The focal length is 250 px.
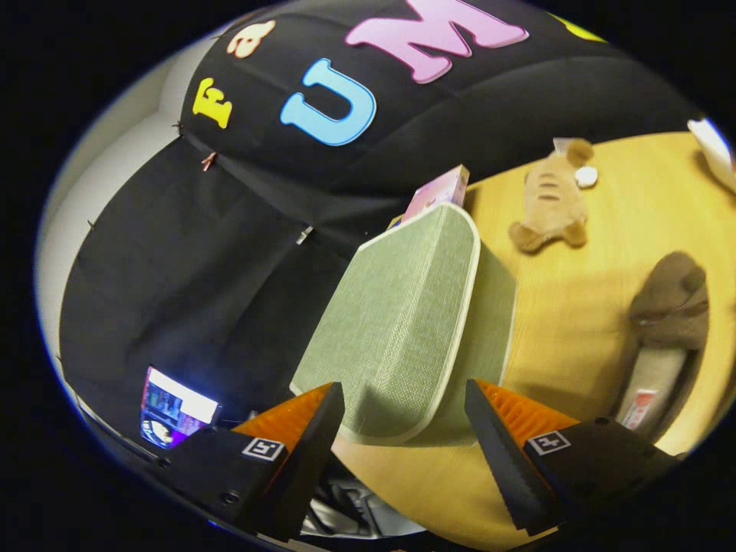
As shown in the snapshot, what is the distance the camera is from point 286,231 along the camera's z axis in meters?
1.16

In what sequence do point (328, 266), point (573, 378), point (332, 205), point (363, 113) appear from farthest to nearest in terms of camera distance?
point (328, 266) > point (332, 205) > point (363, 113) > point (573, 378)

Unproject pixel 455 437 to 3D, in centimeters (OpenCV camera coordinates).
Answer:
(8.1, 18.6, 19.1)

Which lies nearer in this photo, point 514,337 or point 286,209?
point 514,337

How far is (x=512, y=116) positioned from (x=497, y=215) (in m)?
0.32

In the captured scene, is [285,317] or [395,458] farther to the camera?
[285,317]

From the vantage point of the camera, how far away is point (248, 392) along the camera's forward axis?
0.95 meters

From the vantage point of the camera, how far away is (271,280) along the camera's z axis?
43.29 inches

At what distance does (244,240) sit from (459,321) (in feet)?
3.63

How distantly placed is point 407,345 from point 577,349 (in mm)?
208

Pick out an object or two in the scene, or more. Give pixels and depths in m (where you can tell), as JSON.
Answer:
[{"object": "pink carton", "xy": [437, 191], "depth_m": 0.539}, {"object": "lit screen", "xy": [173, 405]}, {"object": "tan plush toy", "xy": [550, 200], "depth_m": 0.280}, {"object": "wooden table", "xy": [582, 321], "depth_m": 0.212}, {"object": "brown shoe", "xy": [667, 314]}, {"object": "storage box", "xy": [399, 321], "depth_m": 0.193}]

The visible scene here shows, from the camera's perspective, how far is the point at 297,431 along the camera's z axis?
0.282ft

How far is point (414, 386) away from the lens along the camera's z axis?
169 mm

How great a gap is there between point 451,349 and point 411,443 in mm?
104

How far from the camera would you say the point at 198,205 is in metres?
0.96

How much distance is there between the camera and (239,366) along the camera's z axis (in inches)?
37.91

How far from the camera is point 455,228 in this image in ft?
0.80

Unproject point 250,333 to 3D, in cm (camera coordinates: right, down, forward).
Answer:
(-53.6, 28.2, 101.7)
